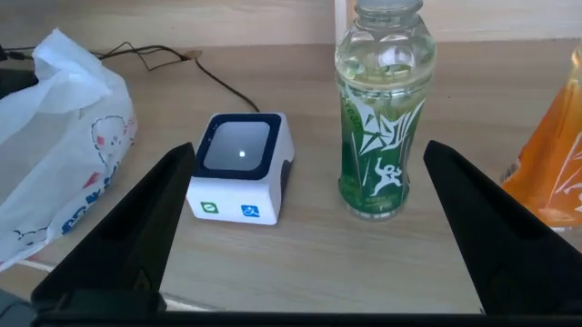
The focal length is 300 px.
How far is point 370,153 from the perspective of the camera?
0.218 meters

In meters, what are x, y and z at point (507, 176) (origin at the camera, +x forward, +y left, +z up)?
(0.261, -0.193, -0.012)

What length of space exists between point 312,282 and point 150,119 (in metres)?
0.376

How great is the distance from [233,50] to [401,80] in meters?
0.515

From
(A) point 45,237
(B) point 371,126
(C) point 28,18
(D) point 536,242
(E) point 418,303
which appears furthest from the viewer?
(C) point 28,18

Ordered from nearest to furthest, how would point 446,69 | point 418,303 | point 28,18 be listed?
point 418,303 → point 446,69 → point 28,18

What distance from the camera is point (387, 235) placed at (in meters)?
0.281

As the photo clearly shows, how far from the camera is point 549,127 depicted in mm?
210

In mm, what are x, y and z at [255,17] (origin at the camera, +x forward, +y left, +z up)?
(566, 67, 279)

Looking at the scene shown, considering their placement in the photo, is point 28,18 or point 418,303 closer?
point 418,303

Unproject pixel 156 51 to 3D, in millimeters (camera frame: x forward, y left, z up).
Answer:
(665, 299, 253)

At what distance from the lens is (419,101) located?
0.183 meters

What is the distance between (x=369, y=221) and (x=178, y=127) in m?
0.315

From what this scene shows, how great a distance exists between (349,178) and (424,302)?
115 mm

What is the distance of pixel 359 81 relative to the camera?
17.4 cm

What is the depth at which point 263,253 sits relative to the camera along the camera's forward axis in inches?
11.24

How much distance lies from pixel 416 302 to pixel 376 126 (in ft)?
0.494

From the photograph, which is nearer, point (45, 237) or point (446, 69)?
point (45, 237)

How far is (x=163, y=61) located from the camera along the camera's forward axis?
63.0 centimetres

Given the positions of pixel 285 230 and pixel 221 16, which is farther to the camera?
pixel 221 16

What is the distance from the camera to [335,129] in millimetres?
398

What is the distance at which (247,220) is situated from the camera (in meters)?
0.303

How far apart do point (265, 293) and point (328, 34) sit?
46.5 centimetres
